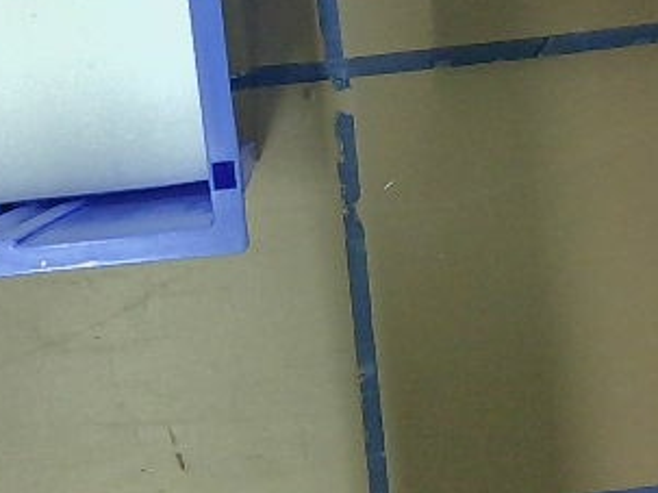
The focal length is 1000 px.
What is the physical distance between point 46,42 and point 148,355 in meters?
0.167

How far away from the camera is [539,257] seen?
20.41 inches

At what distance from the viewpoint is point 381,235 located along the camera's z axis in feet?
1.688

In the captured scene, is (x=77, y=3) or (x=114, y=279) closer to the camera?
(x=77, y=3)

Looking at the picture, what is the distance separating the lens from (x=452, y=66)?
502mm

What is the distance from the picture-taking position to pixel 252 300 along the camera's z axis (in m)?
0.518

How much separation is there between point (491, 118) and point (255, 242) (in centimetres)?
13.5

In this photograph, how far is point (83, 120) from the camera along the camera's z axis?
1.544ft

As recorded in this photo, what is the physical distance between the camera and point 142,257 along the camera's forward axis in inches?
14.65

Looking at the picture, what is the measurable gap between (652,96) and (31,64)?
11.99 inches

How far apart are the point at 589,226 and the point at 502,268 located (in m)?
0.048

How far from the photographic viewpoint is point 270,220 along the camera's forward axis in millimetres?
512

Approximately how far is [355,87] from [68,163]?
146mm

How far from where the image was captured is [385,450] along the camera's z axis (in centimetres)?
53.2

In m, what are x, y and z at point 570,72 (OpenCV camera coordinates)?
(0.120, -0.087, 0.504)

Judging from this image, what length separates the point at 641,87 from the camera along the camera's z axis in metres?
0.506

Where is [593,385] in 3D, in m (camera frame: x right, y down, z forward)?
(0.137, 0.072, 0.529)

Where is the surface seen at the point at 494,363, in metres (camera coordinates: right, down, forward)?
(0.085, 0.061, 0.526)

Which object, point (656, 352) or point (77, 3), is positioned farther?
point (656, 352)

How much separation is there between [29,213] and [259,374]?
148 mm
